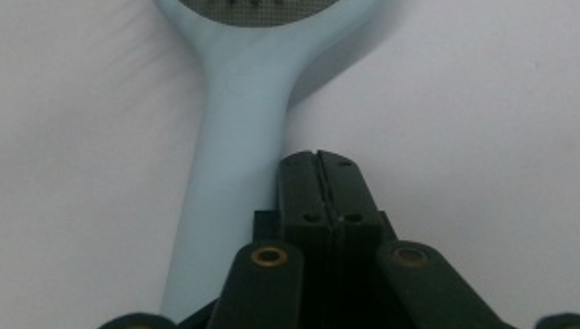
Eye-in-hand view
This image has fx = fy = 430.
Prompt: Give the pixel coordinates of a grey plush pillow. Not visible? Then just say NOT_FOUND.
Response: NOT_FOUND

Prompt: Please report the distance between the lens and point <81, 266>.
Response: roughly 11.6cm

